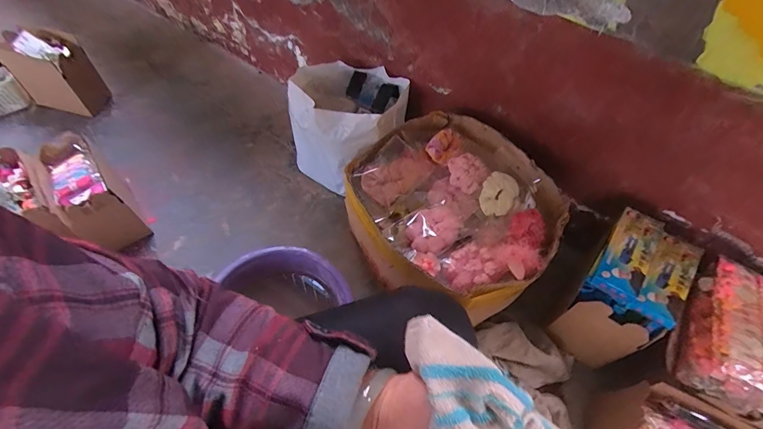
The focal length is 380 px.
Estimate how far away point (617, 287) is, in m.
0.678
